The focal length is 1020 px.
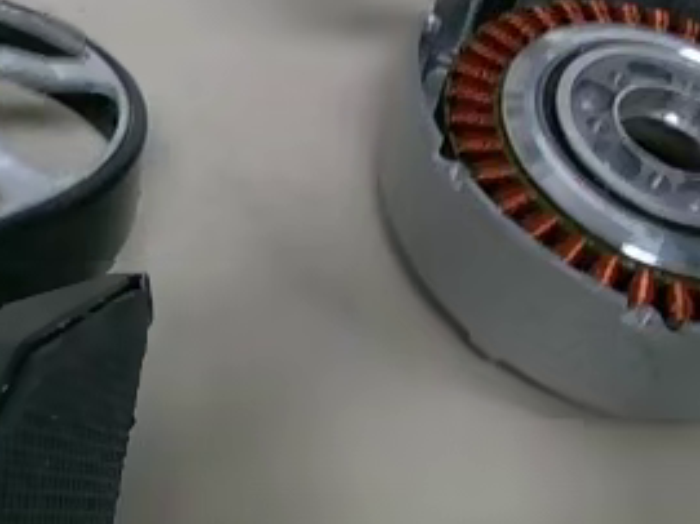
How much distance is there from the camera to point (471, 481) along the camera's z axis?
0.144m

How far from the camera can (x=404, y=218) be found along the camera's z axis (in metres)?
0.160

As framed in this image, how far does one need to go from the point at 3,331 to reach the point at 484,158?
0.305ft

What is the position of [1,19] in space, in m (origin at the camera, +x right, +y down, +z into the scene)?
(-0.055, -0.039, 0.164)

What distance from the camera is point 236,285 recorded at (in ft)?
0.517

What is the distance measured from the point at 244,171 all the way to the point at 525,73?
1.98 inches

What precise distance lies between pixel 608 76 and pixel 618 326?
56 mm

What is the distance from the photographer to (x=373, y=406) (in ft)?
0.487

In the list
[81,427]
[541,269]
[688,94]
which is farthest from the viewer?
[688,94]

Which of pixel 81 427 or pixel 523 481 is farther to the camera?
pixel 523 481

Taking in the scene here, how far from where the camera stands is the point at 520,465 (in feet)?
0.483

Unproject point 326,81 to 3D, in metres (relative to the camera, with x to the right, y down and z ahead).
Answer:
(-0.004, -0.034, 0.191)

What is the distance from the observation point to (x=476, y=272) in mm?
148

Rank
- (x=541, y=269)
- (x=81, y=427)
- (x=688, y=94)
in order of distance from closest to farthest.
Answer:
(x=81, y=427) < (x=541, y=269) < (x=688, y=94)

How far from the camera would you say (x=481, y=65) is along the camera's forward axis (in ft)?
0.567

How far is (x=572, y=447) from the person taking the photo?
0.151m

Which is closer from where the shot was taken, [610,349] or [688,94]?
[610,349]

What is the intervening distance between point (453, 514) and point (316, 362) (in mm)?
30

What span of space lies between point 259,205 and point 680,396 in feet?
0.238

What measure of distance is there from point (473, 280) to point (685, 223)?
0.113ft

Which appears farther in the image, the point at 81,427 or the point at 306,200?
the point at 306,200

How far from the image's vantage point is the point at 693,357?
0.455ft

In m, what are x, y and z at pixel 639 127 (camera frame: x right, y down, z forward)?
(0.050, -0.023, 0.172)
